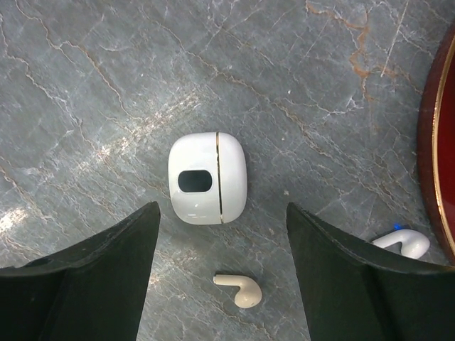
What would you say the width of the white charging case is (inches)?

Something like 1.7 inches.

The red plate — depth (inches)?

Around 5.6 inches.

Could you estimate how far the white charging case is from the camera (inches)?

The white charging case sits about 6.0 inches away.

